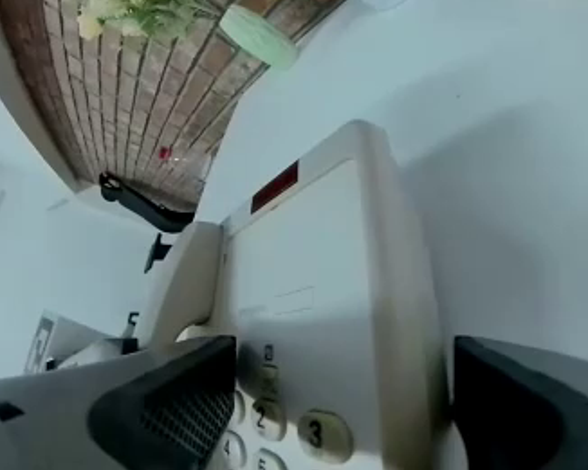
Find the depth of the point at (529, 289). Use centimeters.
Depth: 8.1 centimeters.

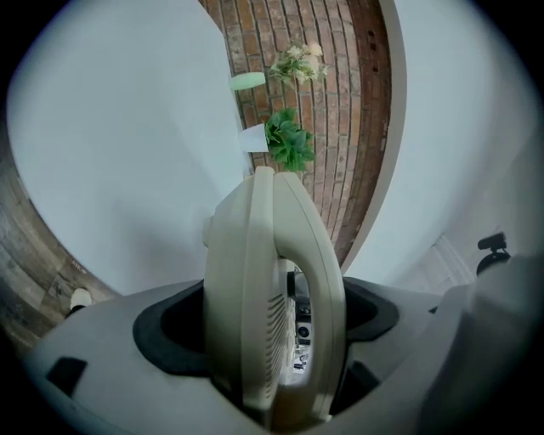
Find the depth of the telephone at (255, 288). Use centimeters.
Depth: 5.8 centimeters.

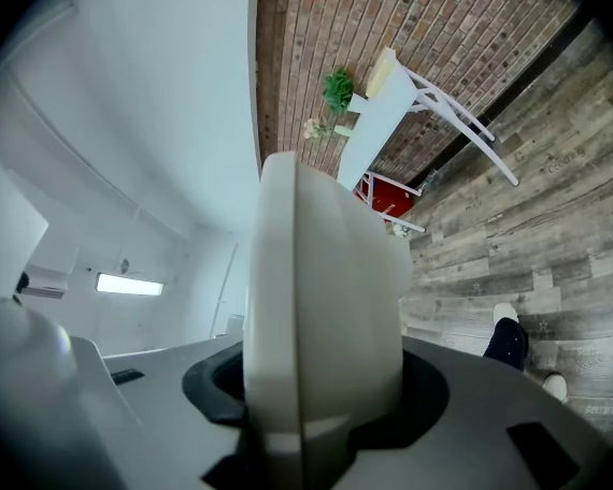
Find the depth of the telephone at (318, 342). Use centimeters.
Depth: 5.4 centimeters.

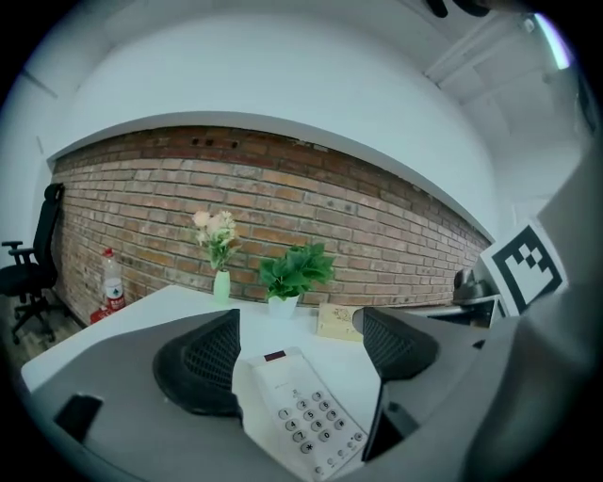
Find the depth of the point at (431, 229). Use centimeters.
Depth: 72.9 centimeters.

